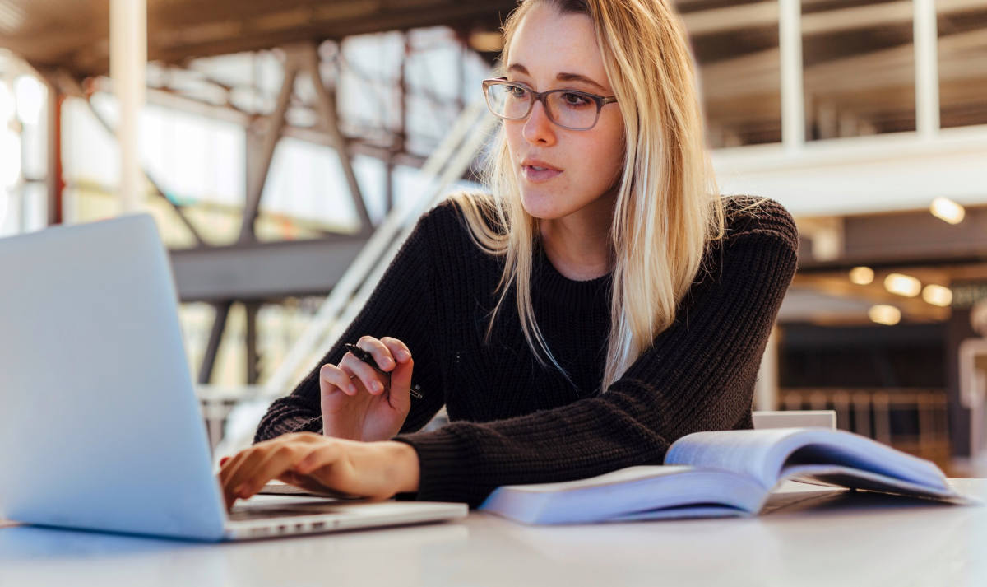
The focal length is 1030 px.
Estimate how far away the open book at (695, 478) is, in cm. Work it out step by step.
Opposite edges: (488, 496), (942, 471)
True size ~ 31.5 cm
Size in pixels = sqrt((942 - 488)**2 + (496 - 471)**2) = 455 px
Distance = focal length * true size / size in pixels = 1030 * 31.5 / 455 = 71.3 cm
